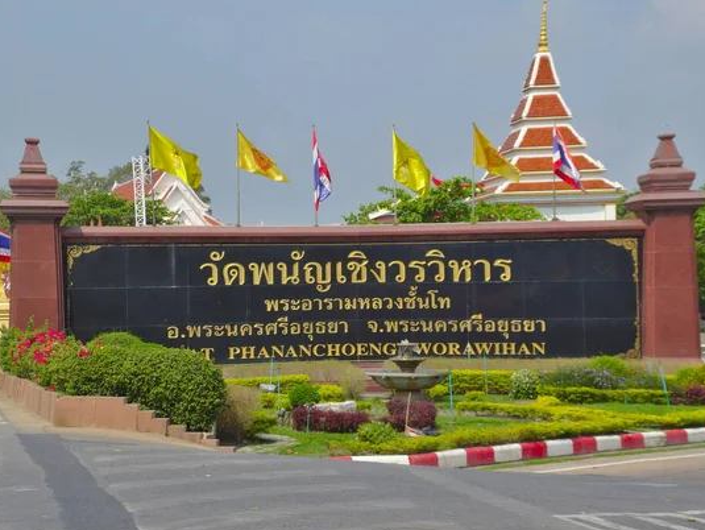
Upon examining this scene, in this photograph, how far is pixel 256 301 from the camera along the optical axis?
73.7 ft

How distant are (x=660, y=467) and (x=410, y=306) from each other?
367 inches

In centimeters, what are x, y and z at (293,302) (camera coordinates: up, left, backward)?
(-79, 125, -2255)

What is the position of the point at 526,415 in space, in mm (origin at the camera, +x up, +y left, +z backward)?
(-2498, -2880, -17785)

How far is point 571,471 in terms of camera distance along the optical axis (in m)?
13.8

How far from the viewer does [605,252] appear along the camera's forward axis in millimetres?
22755

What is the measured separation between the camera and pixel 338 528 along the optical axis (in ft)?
26.2

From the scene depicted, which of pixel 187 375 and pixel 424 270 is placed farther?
pixel 424 270

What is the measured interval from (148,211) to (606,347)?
41.7 metres

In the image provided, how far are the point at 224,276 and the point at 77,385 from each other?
7370mm

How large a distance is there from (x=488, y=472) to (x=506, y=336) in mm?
10515

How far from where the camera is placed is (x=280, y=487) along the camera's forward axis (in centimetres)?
998

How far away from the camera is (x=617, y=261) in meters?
22.7

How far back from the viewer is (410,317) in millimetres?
22696

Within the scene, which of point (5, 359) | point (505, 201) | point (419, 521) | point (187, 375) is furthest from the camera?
point (505, 201)

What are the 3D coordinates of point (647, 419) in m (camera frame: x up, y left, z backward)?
(-2.38, -4.53, -16.52)

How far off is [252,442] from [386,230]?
8.14 meters

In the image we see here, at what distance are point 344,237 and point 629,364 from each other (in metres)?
6.35

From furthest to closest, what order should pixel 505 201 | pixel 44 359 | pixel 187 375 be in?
pixel 505 201 → pixel 44 359 → pixel 187 375

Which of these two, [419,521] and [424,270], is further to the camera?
[424,270]

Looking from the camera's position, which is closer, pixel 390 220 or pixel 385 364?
pixel 385 364

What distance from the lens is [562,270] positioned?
2275 cm

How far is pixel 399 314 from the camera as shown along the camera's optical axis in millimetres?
22695
